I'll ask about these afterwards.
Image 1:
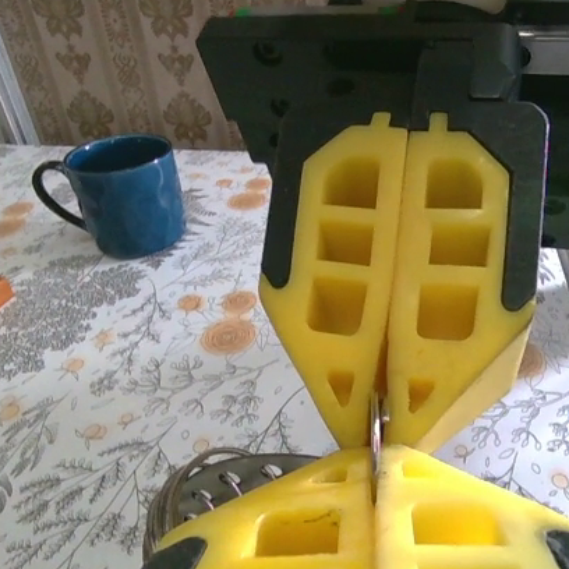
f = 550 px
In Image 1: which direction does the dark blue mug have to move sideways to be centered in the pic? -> Right.
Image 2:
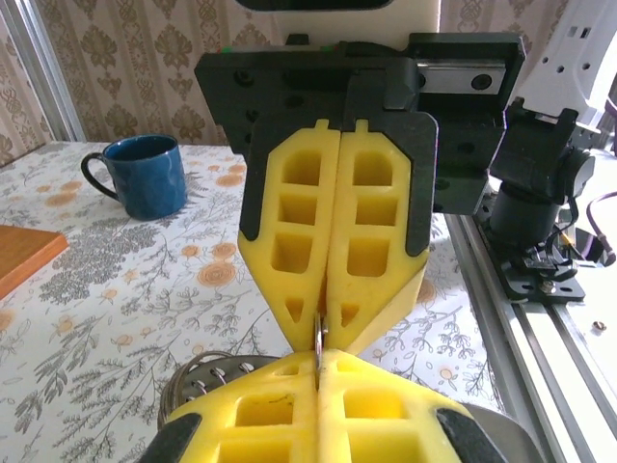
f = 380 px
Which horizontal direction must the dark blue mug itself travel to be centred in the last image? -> Right.
